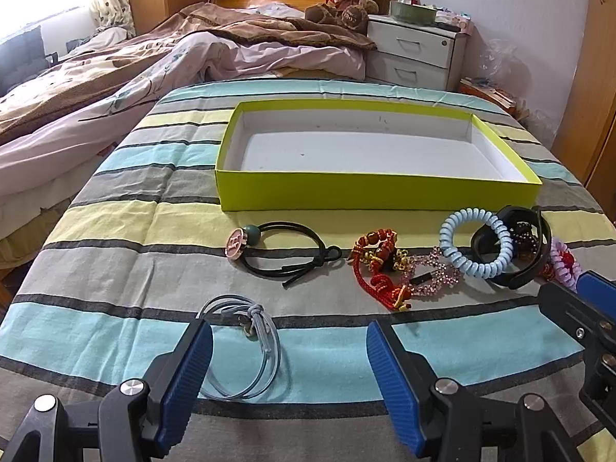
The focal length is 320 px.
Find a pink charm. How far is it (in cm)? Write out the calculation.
Pixel: (236, 242)
Edge pixels: (228, 259), (242, 229)
Span in the image = √((242 − 228)² + (259 − 229)²) = 33 px
Actual span ≈ 2.1 cm
Distance = focal length × actual span ÷ span in the image = 320 × 2.1 ÷ 33 = 20.4 cm
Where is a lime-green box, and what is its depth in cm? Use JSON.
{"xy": [285, 154], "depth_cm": 28.9}
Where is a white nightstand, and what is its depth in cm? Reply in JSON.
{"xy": [414, 56], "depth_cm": 111.0}
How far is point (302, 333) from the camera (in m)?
0.162
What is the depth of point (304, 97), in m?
0.411
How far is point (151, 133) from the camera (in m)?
0.332
